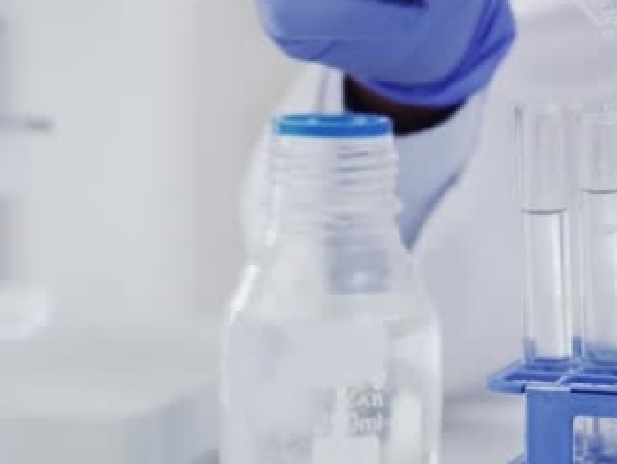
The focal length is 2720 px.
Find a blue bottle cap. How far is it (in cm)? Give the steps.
Location: (332, 125)
Edge pixels: (274, 125), (391, 127)
Span in pixels = sqrt((391 - 274)**2 + (127 - 125)**2) = 117 px
True span ~ 3.8 cm
Depth = focal length * true span / span in pixels = 2720 * 3.8 / 117 = 88.3 cm
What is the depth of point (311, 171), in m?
0.883
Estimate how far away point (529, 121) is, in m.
0.914
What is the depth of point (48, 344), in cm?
103.9
